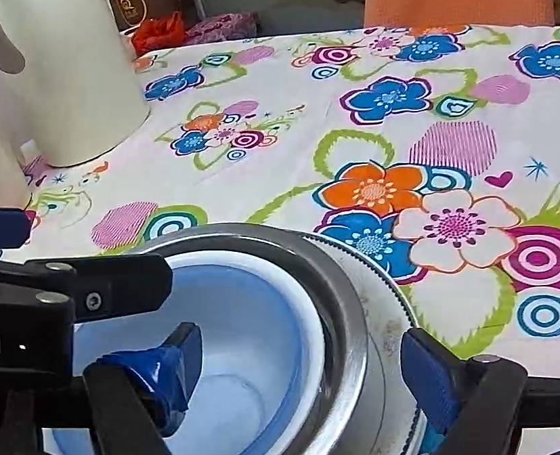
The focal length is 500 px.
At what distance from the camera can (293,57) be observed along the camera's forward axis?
1.831 feet

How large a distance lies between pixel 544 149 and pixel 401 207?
0.11 m

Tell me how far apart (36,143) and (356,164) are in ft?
1.14

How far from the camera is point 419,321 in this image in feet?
0.80

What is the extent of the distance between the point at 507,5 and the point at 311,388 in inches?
34.72

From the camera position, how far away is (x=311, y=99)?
46.1 cm

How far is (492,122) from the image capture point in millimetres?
349

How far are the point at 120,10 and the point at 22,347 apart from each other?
73.62 inches

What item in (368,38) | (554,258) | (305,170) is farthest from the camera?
(368,38)

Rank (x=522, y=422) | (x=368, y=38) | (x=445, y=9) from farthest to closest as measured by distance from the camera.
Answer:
(x=445, y=9) → (x=368, y=38) → (x=522, y=422)

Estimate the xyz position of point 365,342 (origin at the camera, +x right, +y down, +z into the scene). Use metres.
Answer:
(0.029, 0.039, 0.168)

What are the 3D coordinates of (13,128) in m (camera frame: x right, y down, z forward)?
(-0.284, -0.102, 0.476)

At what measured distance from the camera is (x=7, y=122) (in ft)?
1.51

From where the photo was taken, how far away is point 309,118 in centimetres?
43.4

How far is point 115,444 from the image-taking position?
0.07m

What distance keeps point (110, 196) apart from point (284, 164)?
6.21 inches

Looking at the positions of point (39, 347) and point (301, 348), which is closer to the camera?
point (39, 347)

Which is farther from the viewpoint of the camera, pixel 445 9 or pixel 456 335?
pixel 445 9

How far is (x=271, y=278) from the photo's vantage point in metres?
0.20

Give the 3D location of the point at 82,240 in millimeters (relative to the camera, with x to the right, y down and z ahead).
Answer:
(-158, 11, 383)

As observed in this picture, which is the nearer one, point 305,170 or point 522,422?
point 522,422

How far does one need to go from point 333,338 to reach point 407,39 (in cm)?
43.6

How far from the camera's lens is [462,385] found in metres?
0.10
